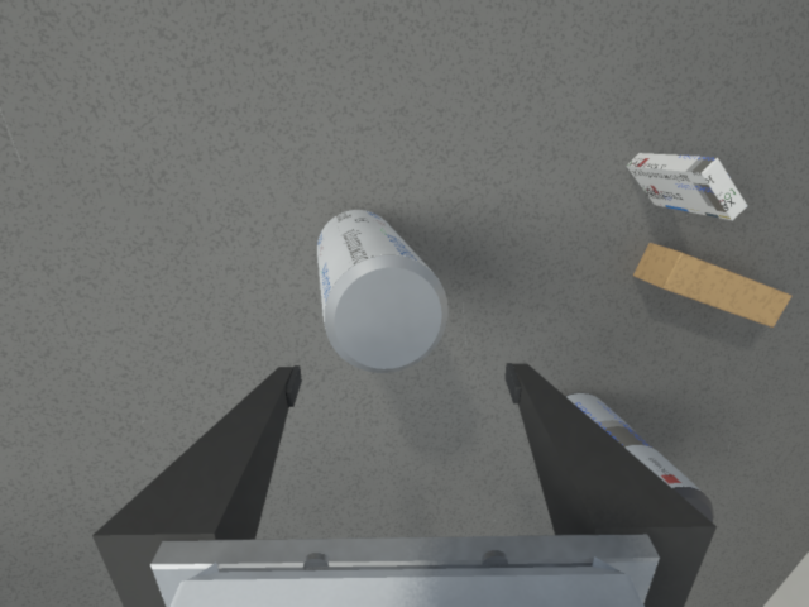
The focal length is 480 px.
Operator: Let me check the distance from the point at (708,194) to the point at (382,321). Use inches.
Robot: 9
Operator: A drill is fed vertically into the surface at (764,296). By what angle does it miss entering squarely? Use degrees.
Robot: 0
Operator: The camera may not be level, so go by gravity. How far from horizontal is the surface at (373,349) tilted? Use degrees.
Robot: 0
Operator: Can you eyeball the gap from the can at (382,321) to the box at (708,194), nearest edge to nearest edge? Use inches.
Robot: 7
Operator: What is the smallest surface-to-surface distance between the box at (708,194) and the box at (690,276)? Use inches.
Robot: 1
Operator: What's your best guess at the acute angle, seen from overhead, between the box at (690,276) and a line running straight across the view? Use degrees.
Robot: 20
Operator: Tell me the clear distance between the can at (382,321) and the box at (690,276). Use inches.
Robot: 7
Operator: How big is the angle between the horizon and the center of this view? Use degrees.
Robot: 68
